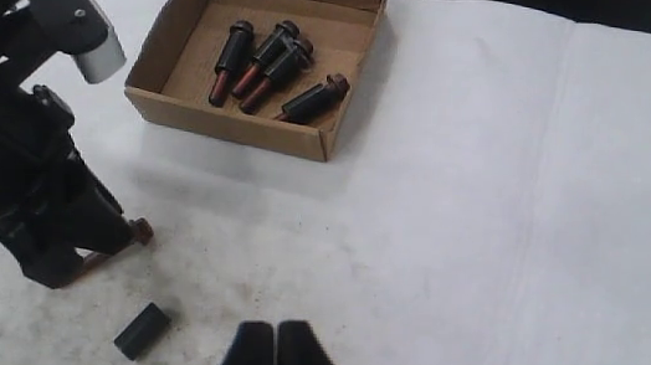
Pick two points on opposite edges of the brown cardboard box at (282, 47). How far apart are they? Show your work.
True size ≈ 16.0 cm
Edge pixels: (158, 16), (360, 67)
Apparent size = √((360 − 158)² + (67 − 16)²) = 208 px
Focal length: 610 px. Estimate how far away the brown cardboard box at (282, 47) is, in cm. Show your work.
Depth = focal length × true size ÷ apparent size = 610 × 16.0 ÷ 208 = 46.9 cm
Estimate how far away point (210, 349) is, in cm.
38.0
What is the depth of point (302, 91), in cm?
45.8
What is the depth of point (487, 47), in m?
0.448
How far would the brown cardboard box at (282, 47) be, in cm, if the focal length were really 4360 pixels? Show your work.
Depth = focal length × true size ÷ apparent size = 4360 × 16.0 ÷ 208 = 335.4 cm
